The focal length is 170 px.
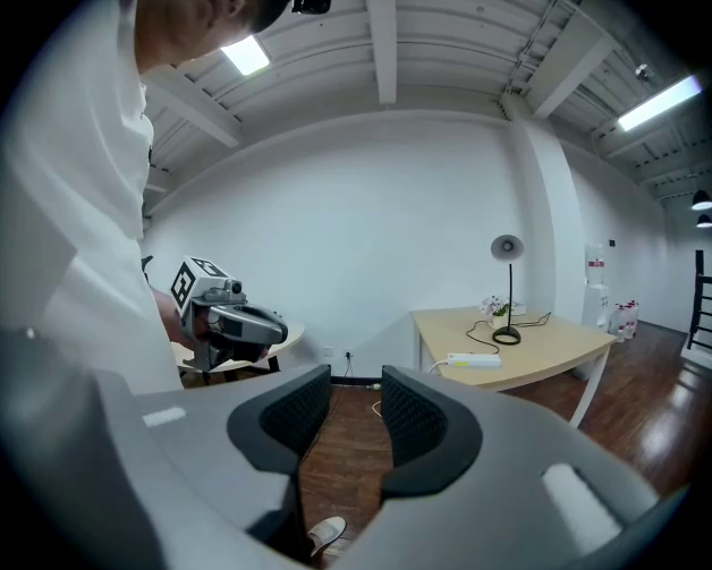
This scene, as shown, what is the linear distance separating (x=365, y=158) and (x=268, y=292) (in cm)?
154.4

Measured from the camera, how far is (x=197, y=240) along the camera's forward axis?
169.3 cm

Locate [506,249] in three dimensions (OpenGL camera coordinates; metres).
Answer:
(0.653, 0.152, -0.598)

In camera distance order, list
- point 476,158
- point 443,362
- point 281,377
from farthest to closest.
point 476,158 > point 443,362 > point 281,377

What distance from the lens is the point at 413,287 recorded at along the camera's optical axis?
1359 mm

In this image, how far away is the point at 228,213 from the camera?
156.0 centimetres

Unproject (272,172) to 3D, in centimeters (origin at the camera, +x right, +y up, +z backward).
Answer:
(-82.7, 111.6, -142.2)

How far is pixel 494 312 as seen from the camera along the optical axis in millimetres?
755

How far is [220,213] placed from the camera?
1.580m

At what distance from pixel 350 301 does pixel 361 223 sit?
0.664 m

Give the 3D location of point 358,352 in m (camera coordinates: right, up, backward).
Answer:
(0.026, -0.625, -1.509)

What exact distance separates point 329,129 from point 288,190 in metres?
0.718

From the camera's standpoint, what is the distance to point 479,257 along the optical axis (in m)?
1.230

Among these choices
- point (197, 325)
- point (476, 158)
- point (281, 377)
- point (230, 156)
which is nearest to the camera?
point (281, 377)

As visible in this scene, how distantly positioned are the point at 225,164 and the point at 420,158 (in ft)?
7.104

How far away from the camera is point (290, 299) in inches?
61.00

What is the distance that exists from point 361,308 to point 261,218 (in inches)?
51.38

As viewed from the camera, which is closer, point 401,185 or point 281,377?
point 281,377

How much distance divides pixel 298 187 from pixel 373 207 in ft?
2.371

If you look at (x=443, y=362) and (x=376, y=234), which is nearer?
(x=443, y=362)

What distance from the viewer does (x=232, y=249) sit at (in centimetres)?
160.0

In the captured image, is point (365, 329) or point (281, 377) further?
point (365, 329)

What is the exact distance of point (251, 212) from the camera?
4.958 feet
